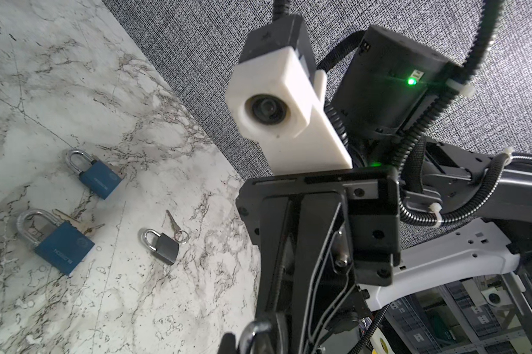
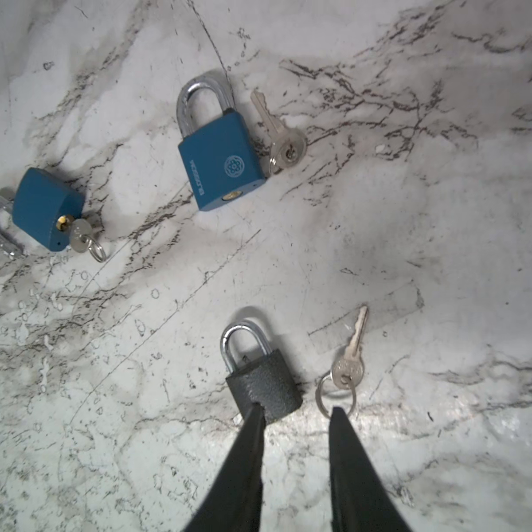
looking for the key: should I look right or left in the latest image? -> Right
